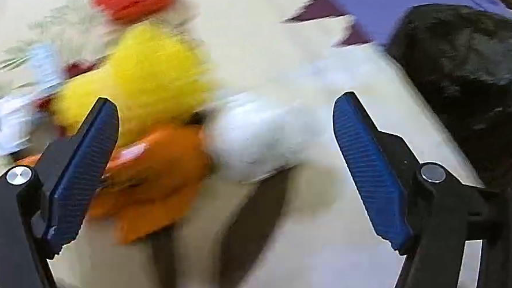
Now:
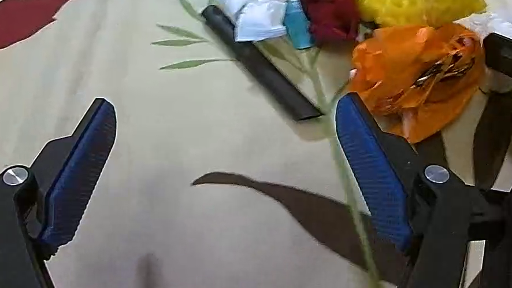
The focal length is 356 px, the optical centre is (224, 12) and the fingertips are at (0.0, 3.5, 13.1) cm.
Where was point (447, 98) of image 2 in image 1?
[165, 196]
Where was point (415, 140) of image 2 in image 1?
[130, 239]
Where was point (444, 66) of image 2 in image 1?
[113, 179]
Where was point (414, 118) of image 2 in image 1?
[120, 222]
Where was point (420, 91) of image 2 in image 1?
[102, 201]
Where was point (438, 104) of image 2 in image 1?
[154, 204]
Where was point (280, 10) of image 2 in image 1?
[27, 124]
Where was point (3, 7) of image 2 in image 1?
out of view
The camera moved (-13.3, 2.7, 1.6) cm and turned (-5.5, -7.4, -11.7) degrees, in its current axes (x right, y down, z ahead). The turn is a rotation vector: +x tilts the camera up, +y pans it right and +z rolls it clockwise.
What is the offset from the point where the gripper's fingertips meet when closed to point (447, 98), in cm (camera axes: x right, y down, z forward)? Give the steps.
Match in image 1: (165, 196)
Lens distortion: too large to triangulate
Depth by eye ≈ 13.9 cm
Right of the camera ≈ 10.4 cm
Down from the camera ≈ 4.0 cm
Offset = (right, down, depth) − fingertips = (10.4, 4.0, 13.9) − (0.0, 3.5, 13.1) = (10.4, 0.5, 0.8) cm
Between the fingers? no
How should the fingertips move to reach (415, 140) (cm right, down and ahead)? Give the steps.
Match in image 1: (130, 239)
Lens distortion: too large to triangulate
Depth by eye ≈ 13.7 cm
Right of the camera ≈ 8.6 cm
Down from the camera ≈ 5.8 cm
Offset = (right, down, depth) − fingertips = (8.6, 5.8, 13.7) − (0.0, 3.5, 13.1) = (8.6, 2.3, 0.6) cm
Between the fingers? no
